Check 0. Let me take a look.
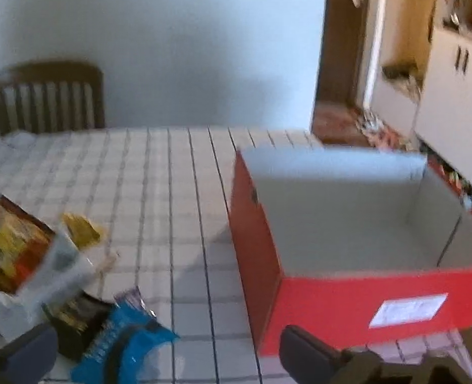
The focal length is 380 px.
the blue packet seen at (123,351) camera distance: 26.5 cm
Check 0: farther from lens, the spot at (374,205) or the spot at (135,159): the spot at (135,159)
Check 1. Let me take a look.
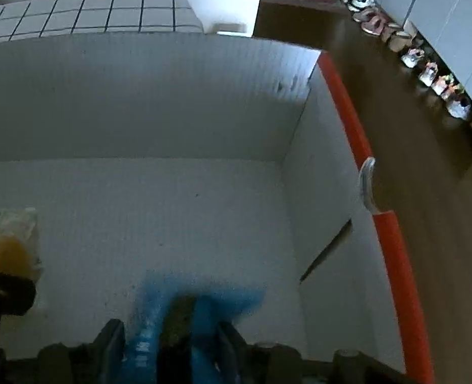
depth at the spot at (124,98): 22.9 cm
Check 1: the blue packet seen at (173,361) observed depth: 11.3 cm
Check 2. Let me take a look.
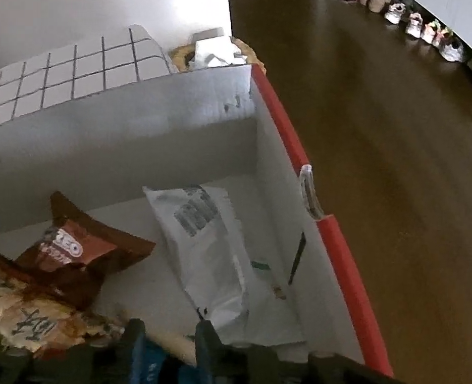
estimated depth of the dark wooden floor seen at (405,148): 132.5 cm
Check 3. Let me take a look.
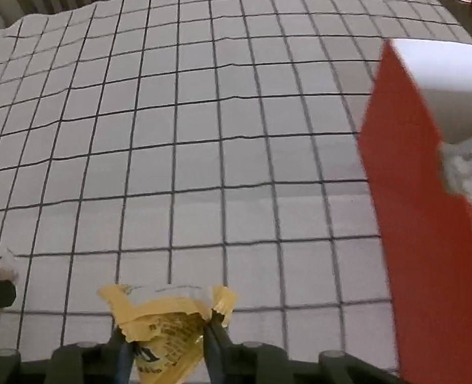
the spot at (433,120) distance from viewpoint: 17.4 cm
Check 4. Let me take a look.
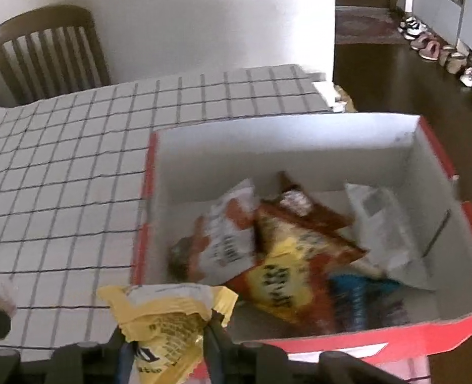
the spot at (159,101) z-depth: 57.8 cm
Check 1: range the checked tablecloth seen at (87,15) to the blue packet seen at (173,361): 41.7 cm
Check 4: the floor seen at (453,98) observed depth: 186.3 cm
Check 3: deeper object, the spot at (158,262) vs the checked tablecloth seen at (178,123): the checked tablecloth seen at (178,123)
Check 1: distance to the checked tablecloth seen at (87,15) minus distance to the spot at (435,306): -70.9 cm
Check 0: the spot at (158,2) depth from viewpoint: 112.0 cm
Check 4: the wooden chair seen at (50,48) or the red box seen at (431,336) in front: the red box
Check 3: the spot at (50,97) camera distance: 35.7 cm
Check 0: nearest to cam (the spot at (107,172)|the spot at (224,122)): the spot at (107,172)
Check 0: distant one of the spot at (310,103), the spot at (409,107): the spot at (409,107)
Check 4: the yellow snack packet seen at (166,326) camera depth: 12.3 cm
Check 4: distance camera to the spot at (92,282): 36.4 cm
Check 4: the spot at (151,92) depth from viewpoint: 59.7 cm
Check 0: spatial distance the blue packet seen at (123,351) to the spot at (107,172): 35.8 cm
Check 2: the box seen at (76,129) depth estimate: 22.6 cm
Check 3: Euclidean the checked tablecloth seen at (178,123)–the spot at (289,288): 16.9 cm
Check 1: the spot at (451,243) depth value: 127.6 cm
